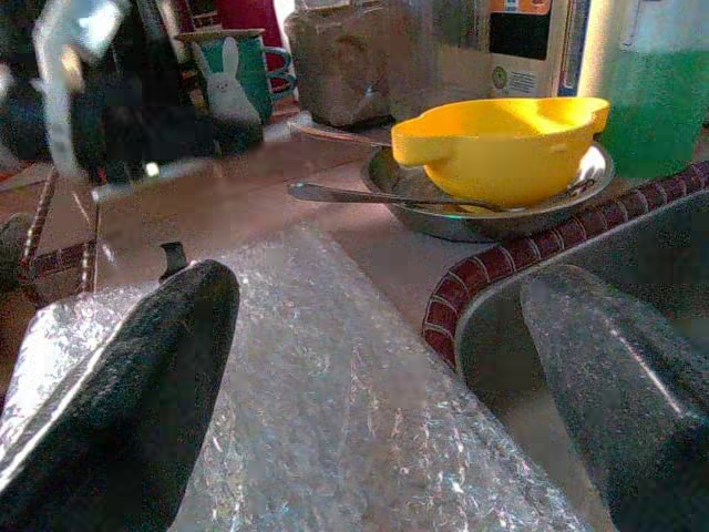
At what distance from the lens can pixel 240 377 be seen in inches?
7.29

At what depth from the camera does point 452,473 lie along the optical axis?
136 millimetres

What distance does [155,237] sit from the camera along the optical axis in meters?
0.344

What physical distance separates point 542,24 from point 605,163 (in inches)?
5.53

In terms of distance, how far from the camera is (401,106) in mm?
448

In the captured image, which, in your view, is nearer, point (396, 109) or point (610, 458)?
point (610, 458)

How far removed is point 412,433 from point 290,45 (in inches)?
17.30

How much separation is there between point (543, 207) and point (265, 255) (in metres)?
0.162

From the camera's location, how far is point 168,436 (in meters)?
0.065

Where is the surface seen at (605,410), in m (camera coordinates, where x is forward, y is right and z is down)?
(0.070, 0.040, 0.024)

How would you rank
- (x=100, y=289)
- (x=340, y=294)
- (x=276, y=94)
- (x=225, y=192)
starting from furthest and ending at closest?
1. (x=276, y=94)
2. (x=225, y=192)
3. (x=100, y=289)
4. (x=340, y=294)

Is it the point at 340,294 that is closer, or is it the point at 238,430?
the point at 238,430

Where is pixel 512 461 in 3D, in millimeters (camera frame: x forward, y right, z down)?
(136, 50, 62)

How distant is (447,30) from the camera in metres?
0.402

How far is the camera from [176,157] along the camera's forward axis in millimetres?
287

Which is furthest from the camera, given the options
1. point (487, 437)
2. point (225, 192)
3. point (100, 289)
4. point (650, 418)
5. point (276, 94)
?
point (276, 94)

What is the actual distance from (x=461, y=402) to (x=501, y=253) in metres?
0.131

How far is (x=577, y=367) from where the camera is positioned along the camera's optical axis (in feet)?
0.254

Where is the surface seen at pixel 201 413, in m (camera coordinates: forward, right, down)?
(0.076, -0.025, 0.026)

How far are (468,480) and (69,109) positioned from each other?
0.267 meters

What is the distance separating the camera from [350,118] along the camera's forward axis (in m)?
0.451

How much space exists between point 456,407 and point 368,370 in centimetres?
3.8

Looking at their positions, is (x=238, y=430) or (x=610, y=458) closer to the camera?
(x=610, y=458)
